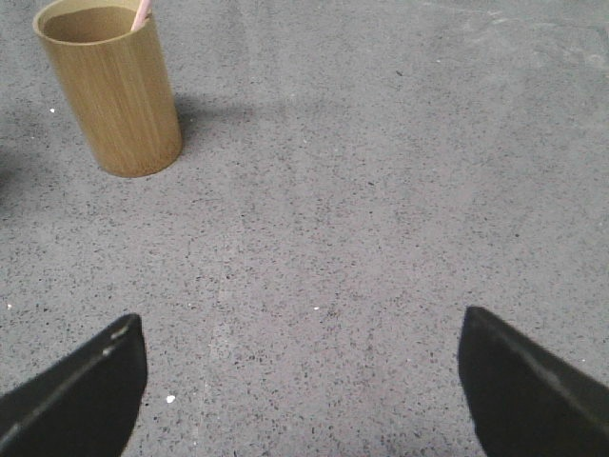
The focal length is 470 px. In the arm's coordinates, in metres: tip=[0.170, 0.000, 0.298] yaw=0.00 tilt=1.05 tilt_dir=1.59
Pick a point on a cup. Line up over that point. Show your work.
Cup: at (108, 66)
Going straight down, the gripper lands: below the picture
Error right in the picture ~ -0.140 m
Error up in the picture ~ 0.241 m
Picture right, in the arm's axes = (cos(yaw), sin(yaw)) = (cos(0.00), sin(0.00)) = (1.000, 0.000)
Picture up, in the arm's axes = (-sin(yaw), cos(yaw)) = (0.000, 1.000)
Move = error right * picture right + error up * picture up = -0.140 * (1.000, 0.000) + 0.241 * (0.000, 1.000) = (-0.140, 0.241) m
New position = tip + move = (0.170, 0.000) + (-0.140, 0.241) = (0.030, 0.241) m
Distance to move = sqrt((-0.140)**2 + 0.241**2) = 0.279 m
Lined up to begin with (within 0.02 m)? 0.279 >= 0.02, so no
